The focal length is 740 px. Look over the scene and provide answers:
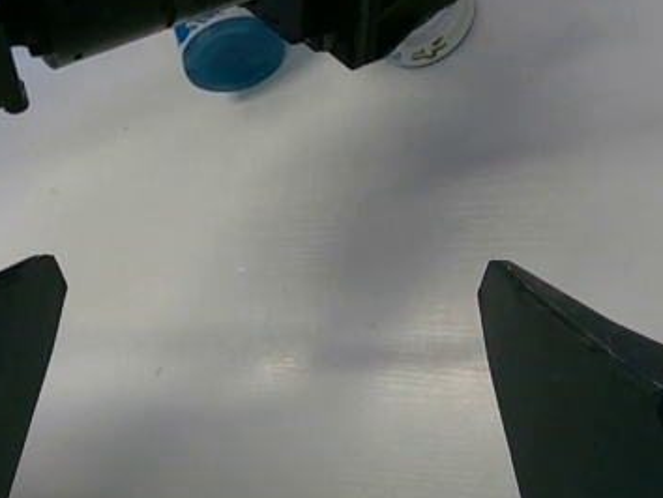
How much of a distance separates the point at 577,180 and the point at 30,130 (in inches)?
16.59

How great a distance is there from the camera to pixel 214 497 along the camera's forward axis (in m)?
0.42

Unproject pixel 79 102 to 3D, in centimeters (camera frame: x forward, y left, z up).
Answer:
(55.1, 19.5, 11.3)

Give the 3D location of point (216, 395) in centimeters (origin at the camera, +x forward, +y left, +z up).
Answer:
(43.4, 6.7, -8.5)

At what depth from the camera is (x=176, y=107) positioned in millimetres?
501

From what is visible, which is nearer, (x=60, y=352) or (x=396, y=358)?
(x=396, y=358)

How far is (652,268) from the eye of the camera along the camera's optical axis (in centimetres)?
34.0

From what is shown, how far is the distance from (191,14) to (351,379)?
20.9cm

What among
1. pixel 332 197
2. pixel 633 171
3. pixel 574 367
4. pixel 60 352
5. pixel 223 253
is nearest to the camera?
pixel 574 367

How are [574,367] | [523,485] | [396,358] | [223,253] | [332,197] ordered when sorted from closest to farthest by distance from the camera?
1. [574,367]
2. [523,485]
3. [396,358]
4. [332,197]
5. [223,253]

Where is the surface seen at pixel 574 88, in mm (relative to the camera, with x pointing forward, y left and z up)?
(373, -123, 82)

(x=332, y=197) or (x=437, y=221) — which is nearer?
(x=437, y=221)

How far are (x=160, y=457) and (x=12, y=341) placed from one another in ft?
1.12

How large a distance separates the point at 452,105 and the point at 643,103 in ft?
0.32

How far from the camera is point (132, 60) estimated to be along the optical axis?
53.3cm

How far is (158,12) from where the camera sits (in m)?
0.27

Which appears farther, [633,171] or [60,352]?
[60,352]

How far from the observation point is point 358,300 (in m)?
0.40

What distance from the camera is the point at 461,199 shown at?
1.277 ft

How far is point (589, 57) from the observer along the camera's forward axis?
0.37 metres

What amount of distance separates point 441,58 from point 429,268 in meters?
0.12

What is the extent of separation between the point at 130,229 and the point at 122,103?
10.0cm

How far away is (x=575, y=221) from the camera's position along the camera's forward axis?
35.9cm
